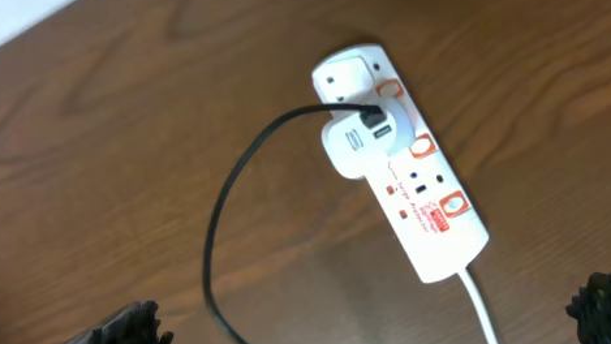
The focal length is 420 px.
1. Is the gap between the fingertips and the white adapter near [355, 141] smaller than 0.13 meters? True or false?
False.
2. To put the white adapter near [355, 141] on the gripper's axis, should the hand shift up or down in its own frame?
Down.
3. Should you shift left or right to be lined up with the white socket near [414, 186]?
Right.
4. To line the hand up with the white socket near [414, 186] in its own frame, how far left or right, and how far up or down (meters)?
Right 0.050 meters, down 0.084 meters.
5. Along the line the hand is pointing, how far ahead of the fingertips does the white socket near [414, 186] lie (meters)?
Roughly 0.239 meters.
